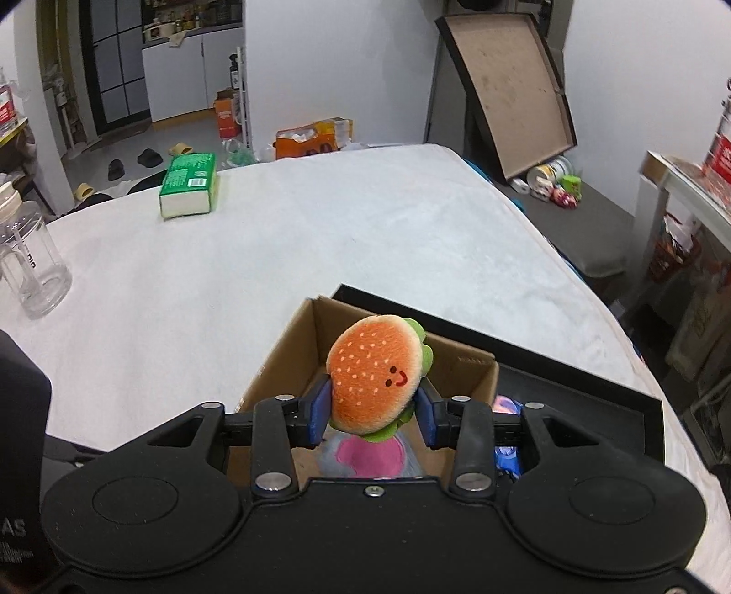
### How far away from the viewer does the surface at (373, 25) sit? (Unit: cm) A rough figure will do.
107 cm

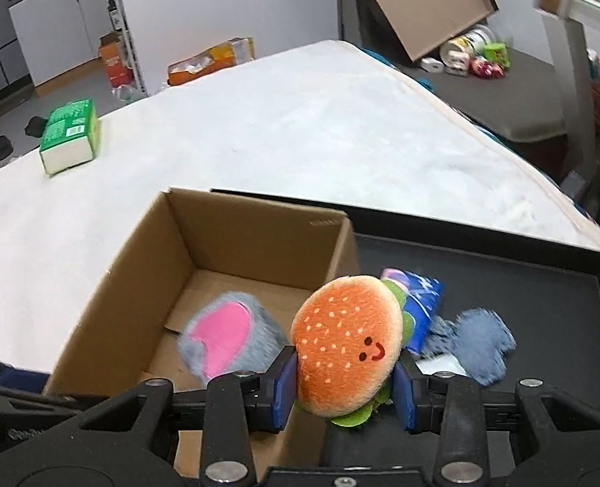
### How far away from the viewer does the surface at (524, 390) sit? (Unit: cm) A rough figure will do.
8 cm

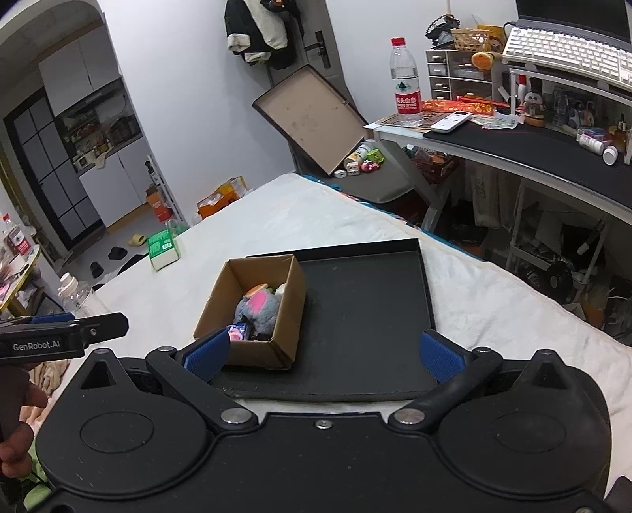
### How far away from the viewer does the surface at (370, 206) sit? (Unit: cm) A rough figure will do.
75 cm

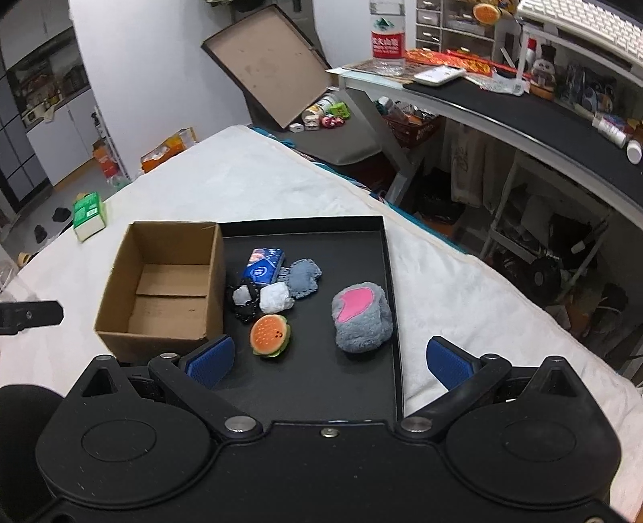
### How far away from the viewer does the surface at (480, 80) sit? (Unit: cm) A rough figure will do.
40 cm

